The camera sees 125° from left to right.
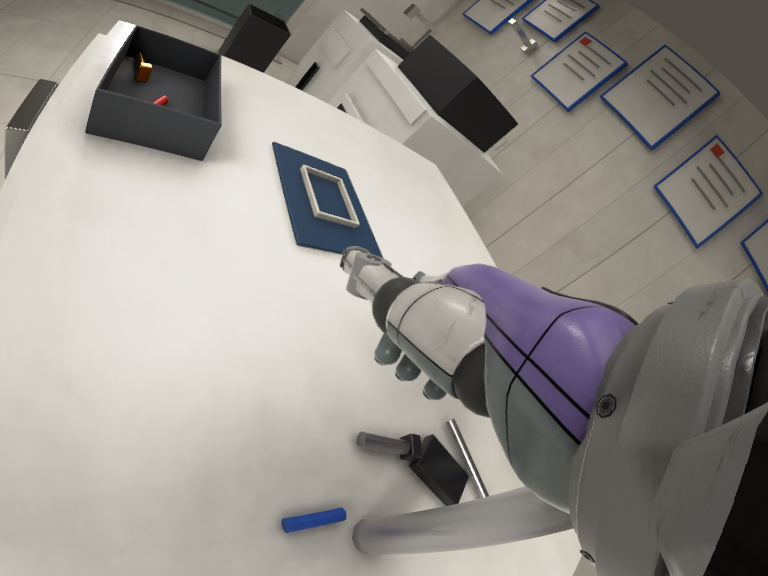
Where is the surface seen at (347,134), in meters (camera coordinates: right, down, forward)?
(-0.063, -0.264, 0.561)

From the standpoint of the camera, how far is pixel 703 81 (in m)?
1.407

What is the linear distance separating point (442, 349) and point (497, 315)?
0.017 metres

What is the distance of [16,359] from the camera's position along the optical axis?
0.108 m

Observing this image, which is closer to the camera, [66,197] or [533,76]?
[66,197]

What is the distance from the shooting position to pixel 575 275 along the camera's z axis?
2.153 metres

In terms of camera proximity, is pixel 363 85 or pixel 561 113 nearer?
pixel 363 85

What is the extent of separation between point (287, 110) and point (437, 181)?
1.323 ft

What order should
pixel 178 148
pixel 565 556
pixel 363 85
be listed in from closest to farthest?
pixel 178 148 < pixel 565 556 < pixel 363 85

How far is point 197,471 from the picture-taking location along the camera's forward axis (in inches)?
6.12

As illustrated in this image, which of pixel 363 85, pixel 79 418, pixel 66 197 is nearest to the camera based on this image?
pixel 79 418

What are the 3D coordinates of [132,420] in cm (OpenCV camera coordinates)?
(-13.5, 7.1, 14.5)

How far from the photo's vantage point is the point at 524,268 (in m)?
2.419

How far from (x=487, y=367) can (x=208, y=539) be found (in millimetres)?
174

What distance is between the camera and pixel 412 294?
0.112 metres

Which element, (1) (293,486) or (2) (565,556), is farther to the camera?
(2) (565,556)

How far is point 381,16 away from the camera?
2937 millimetres

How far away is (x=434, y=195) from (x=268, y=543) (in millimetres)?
650

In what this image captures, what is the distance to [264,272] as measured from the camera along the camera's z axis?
0.896 feet

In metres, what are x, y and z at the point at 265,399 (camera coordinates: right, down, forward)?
(-0.078, 0.073, 0.213)

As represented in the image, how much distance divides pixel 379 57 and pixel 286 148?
1258mm

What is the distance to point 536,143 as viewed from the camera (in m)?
2.393

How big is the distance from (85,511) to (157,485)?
44 millimetres
